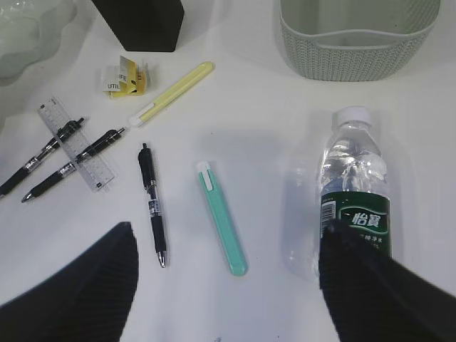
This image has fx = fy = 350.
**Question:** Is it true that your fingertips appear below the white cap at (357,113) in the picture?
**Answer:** yes

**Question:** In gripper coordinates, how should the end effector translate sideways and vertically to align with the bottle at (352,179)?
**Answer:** right by 0.12 m and down by 0.07 m

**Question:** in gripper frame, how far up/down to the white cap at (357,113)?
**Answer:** down by 0.03 m

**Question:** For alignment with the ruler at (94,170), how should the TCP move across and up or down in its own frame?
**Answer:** left by 0.15 m and down by 0.12 m

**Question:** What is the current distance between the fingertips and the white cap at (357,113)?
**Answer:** approximately 0.27 m

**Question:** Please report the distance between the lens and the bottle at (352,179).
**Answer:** approximately 0.31 m

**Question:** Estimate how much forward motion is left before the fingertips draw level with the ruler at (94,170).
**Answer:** approximately 0.28 m

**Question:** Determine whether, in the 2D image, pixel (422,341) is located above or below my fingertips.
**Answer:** below

